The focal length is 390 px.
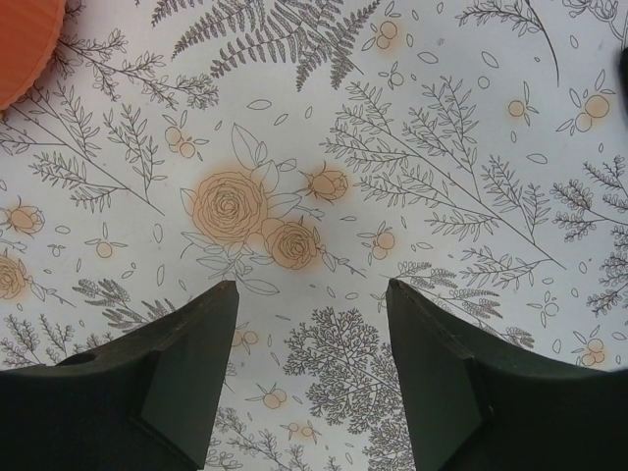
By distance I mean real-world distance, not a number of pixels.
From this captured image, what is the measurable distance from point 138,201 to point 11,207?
0.07 meters

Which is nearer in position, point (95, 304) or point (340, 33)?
point (340, 33)

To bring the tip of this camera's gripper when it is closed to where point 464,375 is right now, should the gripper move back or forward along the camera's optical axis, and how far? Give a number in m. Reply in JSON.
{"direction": "back", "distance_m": 0.077}

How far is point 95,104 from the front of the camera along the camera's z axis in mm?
203

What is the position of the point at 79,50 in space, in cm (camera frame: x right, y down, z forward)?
(-12.2, -9.8, 19.8)

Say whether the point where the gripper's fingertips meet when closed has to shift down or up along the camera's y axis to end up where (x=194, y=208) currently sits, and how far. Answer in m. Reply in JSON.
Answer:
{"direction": "up", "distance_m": 0.036}

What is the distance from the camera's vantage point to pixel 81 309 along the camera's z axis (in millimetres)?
226

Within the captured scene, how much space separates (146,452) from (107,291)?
0.17 m

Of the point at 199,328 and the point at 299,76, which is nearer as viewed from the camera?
the point at 199,328

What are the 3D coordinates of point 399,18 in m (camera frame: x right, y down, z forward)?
(0.043, -0.112, 0.193)

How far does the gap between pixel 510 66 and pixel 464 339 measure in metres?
0.17

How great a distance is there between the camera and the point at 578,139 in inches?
8.00

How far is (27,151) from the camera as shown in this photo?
20.8 cm

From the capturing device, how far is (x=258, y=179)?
210 millimetres

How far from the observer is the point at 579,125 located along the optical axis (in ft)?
0.66

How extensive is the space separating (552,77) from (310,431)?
0.799 ft

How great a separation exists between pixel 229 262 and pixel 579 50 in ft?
0.71

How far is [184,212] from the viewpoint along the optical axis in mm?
214

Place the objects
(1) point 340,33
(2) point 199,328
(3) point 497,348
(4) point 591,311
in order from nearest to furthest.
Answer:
(3) point 497,348, (2) point 199,328, (1) point 340,33, (4) point 591,311

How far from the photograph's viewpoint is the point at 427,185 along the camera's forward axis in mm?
209

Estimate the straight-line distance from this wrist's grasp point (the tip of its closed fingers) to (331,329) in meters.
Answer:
0.09

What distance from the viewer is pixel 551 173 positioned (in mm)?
207

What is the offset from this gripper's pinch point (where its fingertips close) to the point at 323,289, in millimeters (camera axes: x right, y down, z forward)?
(7, 10, 73)

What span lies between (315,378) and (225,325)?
0.391ft

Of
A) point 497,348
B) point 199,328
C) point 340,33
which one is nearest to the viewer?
point 497,348

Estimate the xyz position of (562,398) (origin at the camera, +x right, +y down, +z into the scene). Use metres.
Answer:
(0.030, 0.019, 0.046)
